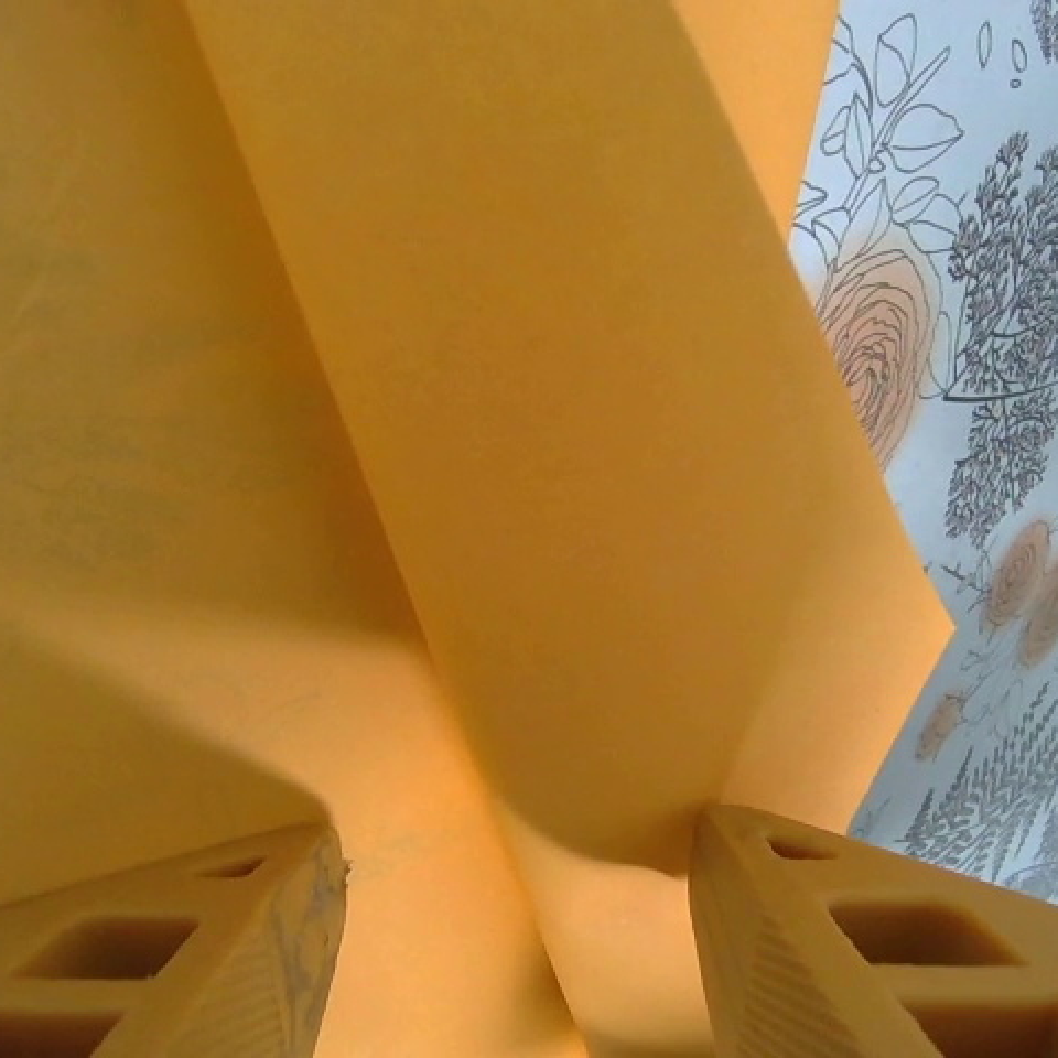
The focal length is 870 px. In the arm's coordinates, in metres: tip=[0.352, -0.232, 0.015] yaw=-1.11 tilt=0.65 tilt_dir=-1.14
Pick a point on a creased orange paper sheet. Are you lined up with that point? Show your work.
Creased orange paper sheet: at (677, 607)
Where the gripper would land if lowered straight down: (448, 795)
Offset right in the picture ≈ 0.021 m
Offset up in the picture ≈ 0.025 m
Picture right, in the arm's axes = (cos(yaw), sin(yaw)) = (cos(-1.11), sin(-1.11)) = (0.445, -0.896)
Picture up, in the arm's axes = (-sin(yaw), cos(yaw)) = (0.896, 0.445)
Move = offset right × picture right + offset up × picture up = 0.021 × (0.445, -0.896) + 0.025 × (0.896, 0.445) = (0.032, -0.008) m
Goal = tip + move = (0.352, -0.232) + (0.032, -0.008) = (0.384, -0.240) m
Length of the move = √(0.032² + (-0.008)²) = 0.033 m
Lined up (within 0.02 m)? 0.033 ≥ 0.02, so no
